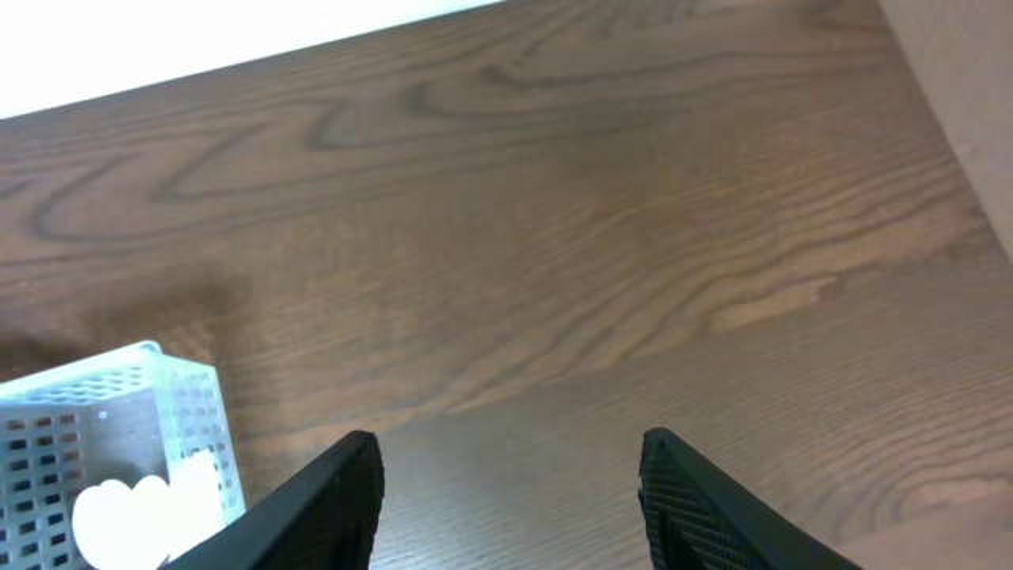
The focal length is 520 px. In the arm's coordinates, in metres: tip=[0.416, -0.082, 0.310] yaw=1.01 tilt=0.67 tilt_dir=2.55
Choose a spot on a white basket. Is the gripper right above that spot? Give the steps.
White basket: at (106, 418)
Spot straight below the gripper: (493, 425)
Gap right in the picture ≈ -0.303 m
Gap up in the picture ≈ 0.002 m
Picture right, in the arm's axes = (cos(yaw), sin(yaw)) = (cos(1.01), sin(1.01)) = (0.532, 0.847)
Picture up, in the arm's axes = (-sin(yaw), cos(yaw)) = (-0.847, 0.532)
Move = gap right × picture right + gap up × picture up = -0.303 × (0.532, 0.847) + 0.002 × (-0.847, 0.532) = (-0.163, -0.256) m
Target = tip + move = (0.416, -0.082) + (-0.163, -0.256) = (0.253, -0.338) m
Distance to move = √((-0.163)² + (-0.256)²) = 0.303 m
Lined up (within 0.02 m)? 0.303 ≥ 0.02, so no
